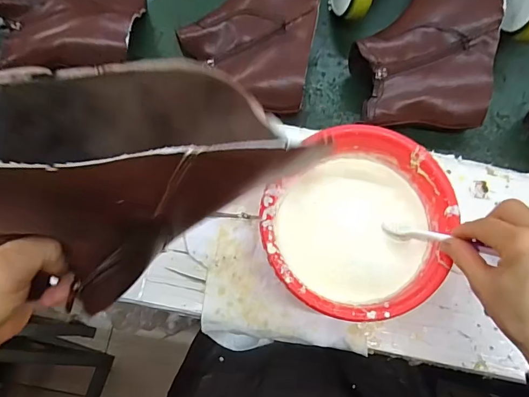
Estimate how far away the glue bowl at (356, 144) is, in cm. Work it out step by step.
Endpoints: (258, 220), (459, 220)
Physical size ≈ 21.4 cm
Size in the image = 459 - 258 = 201 px
Focal length ≈ 390 px
Distance from the camera = focal length · physical size / size in the image = 390 · 21.4 / 201 = 41.5 cm
